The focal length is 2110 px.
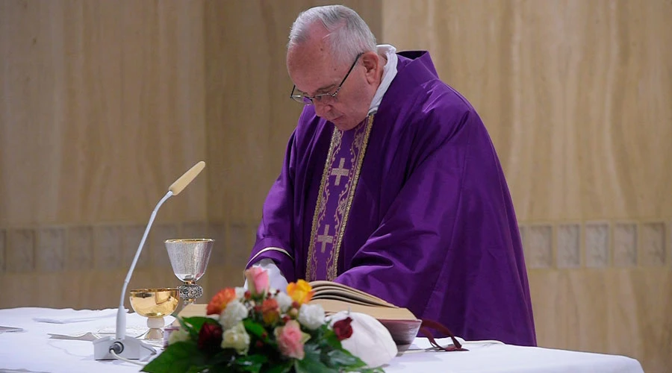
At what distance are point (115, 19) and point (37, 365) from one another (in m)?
9.02

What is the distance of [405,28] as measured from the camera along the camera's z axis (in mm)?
12258

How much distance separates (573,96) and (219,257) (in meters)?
3.23

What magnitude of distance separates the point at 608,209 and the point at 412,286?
19.8 feet

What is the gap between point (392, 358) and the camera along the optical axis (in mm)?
4754

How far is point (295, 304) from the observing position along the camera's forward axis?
12.6 feet

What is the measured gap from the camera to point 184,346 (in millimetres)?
3881

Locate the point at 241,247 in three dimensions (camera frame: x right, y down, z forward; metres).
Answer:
(-0.64, 0.42, 14.44)

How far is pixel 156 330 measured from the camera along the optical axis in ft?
19.7

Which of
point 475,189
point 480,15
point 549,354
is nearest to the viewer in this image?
point 549,354

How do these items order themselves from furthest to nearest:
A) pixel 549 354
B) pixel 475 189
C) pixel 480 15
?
pixel 480 15, pixel 475 189, pixel 549 354

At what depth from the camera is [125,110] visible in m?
14.0

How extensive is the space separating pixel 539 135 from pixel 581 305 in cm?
104

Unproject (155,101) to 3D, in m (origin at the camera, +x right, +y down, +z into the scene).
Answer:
(-1.21, -0.58, 14.23)

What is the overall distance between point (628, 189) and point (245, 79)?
10.0 ft

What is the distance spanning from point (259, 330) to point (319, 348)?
0.16 meters

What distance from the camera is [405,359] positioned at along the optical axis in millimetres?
4875

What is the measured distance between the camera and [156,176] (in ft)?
46.5

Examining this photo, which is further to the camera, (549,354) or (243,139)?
(243,139)

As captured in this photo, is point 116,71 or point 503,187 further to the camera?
point 116,71

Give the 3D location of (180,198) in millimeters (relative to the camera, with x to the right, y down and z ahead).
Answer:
(-1067, 79, 14484)

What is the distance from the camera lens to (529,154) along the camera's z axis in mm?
12531

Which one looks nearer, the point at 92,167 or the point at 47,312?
the point at 47,312
